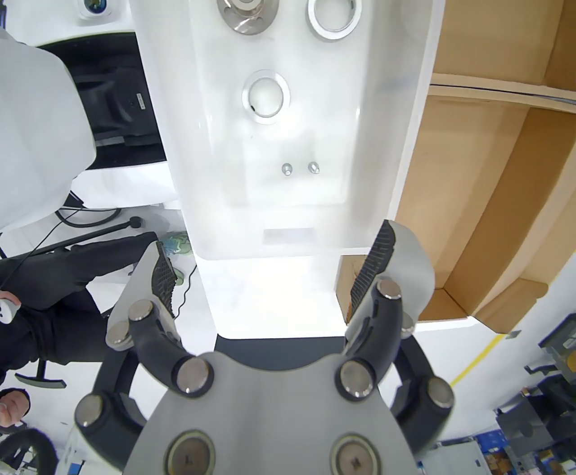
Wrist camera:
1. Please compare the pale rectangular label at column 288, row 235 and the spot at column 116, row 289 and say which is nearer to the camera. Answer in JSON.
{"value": "pale rectangular label at column 288, row 235"}
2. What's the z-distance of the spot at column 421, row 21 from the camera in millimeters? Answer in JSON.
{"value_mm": 132}
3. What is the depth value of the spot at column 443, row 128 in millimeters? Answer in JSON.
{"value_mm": 244}
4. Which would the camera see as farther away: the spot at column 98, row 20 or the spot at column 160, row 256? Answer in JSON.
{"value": "spot at column 98, row 20"}
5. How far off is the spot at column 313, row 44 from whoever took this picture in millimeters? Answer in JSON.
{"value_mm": 203}
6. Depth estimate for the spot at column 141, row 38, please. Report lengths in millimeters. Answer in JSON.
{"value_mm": 129}
